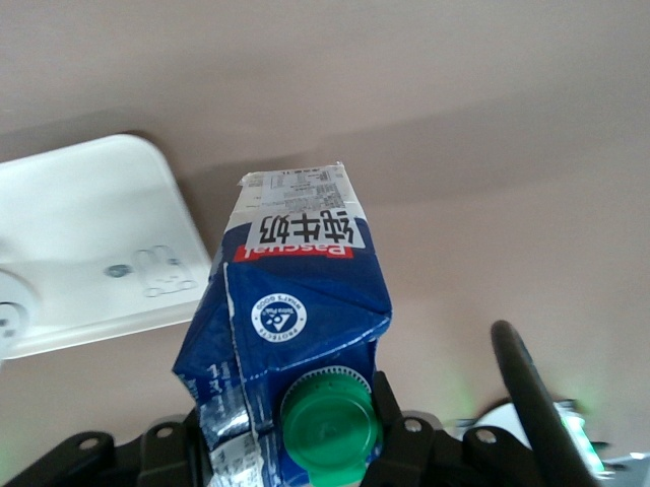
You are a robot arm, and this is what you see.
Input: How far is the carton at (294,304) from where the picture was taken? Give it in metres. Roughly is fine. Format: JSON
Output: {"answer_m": 0.13}
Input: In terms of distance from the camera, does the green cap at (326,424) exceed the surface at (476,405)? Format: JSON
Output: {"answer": false}
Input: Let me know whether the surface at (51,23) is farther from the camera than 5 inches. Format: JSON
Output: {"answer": true}
